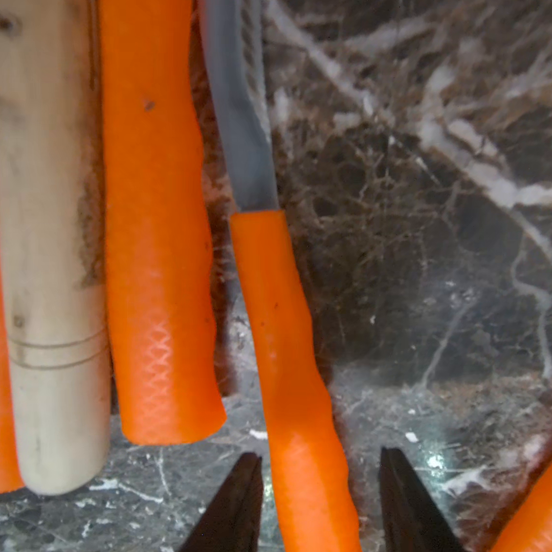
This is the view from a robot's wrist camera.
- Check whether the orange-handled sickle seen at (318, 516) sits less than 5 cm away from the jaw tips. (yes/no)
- yes
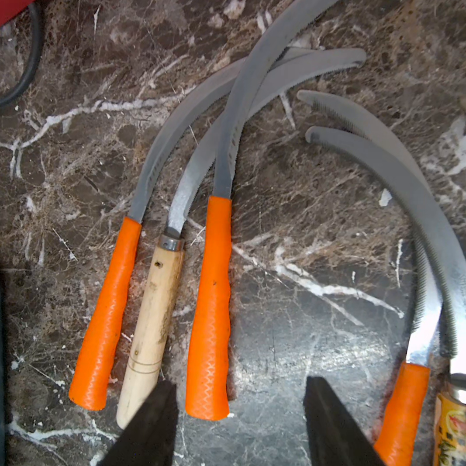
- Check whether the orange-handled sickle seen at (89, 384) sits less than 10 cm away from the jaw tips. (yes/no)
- no
